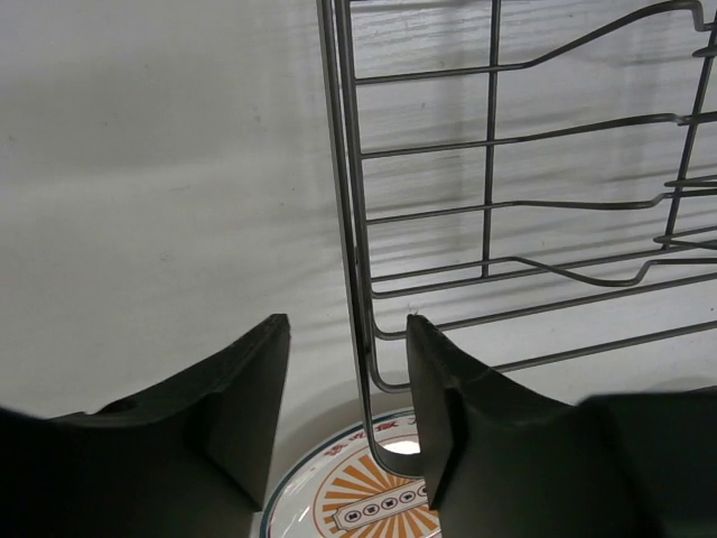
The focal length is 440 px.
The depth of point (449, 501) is 8.0 cm.
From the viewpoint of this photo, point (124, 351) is 23.2 cm away.
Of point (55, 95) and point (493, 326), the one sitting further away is point (493, 326).
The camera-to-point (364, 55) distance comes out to 19.5 cm.
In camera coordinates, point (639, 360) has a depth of 31.7 cm.
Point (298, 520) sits 30.3 cm from the camera.
